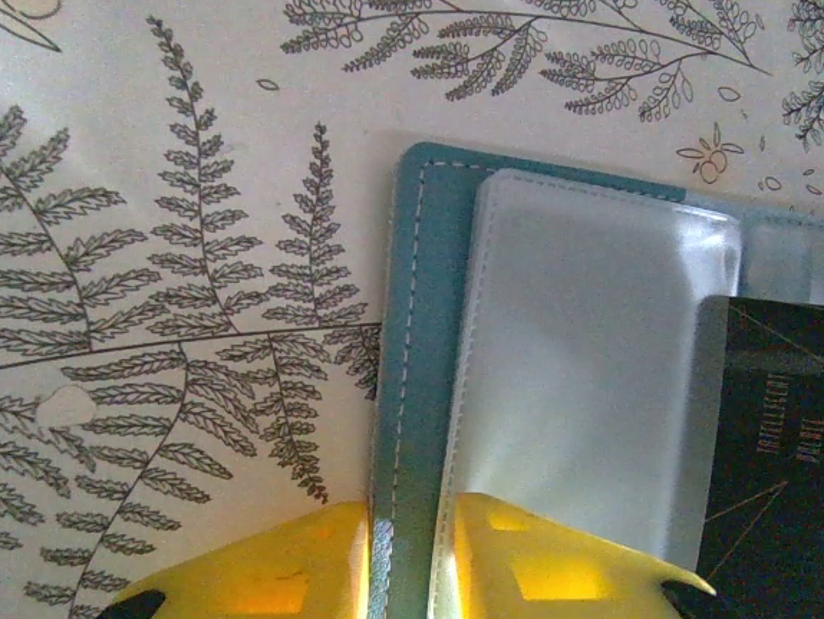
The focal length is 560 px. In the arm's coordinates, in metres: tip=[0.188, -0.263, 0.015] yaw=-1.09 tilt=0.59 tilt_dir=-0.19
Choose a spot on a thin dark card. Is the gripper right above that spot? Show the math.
Thin dark card: pixel (778, 524)
Going straight down, the gripper lands at: (409, 524)
Error right in the picture ≈ 0.065 m
Error up in the picture ≈ -0.003 m
Picture right, in the arm's axes = (cos(yaw), sin(yaw)) = (cos(-1.09), sin(-1.09)) = (0.462, -0.887)
Picture up, in the arm's axes = (-sin(yaw), cos(yaw)) = (0.887, 0.462)
Move = error right * picture right + error up * picture up = 0.065 * (0.462, -0.887) + (-0.003) * (0.887, 0.462) = (0.027, -0.059) m
New position = tip + move = (0.188, -0.263) + (0.027, -0.059) = (0.215, -0.322) m
Distance to move = sqrt(0.027^2 + (-0.059)^2) = 0.065 m
Lined up (within 0.02 m)? 0.065 >= 0.02, so no
